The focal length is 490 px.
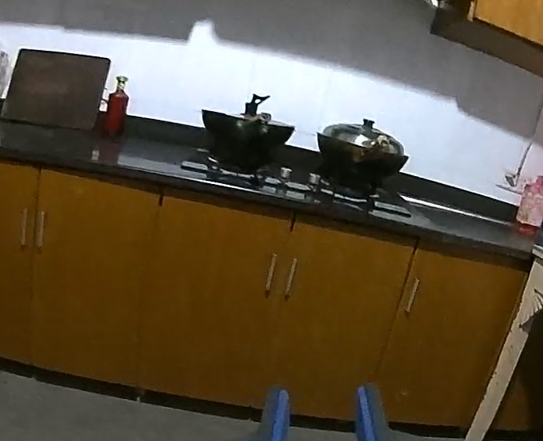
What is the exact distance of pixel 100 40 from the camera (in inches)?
70.67

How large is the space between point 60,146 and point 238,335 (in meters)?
0.831

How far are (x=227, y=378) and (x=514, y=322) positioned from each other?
962 mm

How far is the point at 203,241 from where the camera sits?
1.399 m

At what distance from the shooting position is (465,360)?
1532 mm

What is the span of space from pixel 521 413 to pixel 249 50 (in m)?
1.776

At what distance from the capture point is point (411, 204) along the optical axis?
5.822ft

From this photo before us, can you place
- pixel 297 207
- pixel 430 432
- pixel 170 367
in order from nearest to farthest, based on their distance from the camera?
pixel 297 207 → pixel 170 367 → pixel 430 432

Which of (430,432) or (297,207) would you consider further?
(430,432)

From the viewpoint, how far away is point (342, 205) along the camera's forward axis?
1.433m

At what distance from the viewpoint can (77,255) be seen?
139.1 cm

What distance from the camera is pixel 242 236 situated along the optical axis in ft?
4.595

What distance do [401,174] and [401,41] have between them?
1.828ft

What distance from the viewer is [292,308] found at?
1.460 m

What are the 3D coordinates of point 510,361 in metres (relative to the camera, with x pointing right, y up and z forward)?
(0.786, -0.453, 1.421)

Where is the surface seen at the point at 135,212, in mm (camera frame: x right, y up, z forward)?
(-393, 28, 1370)

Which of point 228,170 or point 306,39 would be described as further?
point 306,39

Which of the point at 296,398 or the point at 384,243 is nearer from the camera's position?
the point at 384,243

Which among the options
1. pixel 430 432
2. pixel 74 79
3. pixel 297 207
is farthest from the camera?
pixel 74 79

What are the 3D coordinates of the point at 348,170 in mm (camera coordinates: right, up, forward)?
(254, 168, 1613)

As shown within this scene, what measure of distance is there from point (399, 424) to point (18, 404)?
1326 millimetres

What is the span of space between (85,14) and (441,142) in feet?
5.133

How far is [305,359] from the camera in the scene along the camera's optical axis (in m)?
1.508
